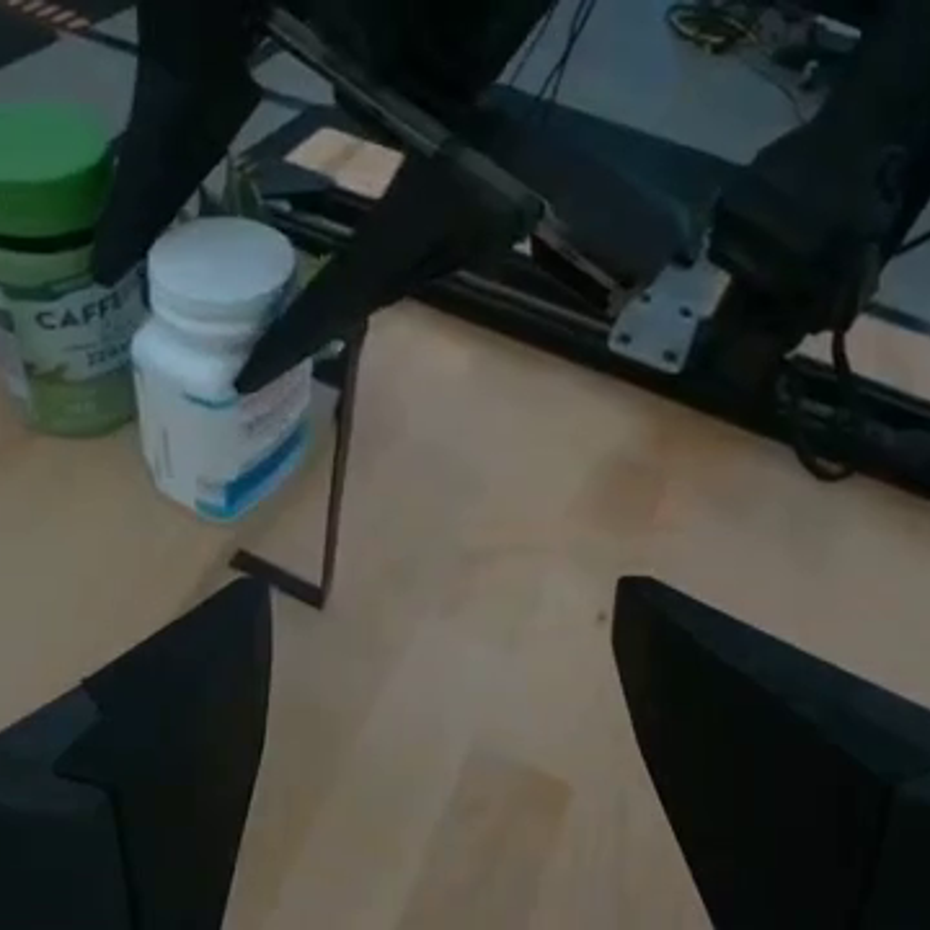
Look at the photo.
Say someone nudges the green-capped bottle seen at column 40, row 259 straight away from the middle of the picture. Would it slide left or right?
Left
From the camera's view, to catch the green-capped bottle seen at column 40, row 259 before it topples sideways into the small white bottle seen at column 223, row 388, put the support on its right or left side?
Right
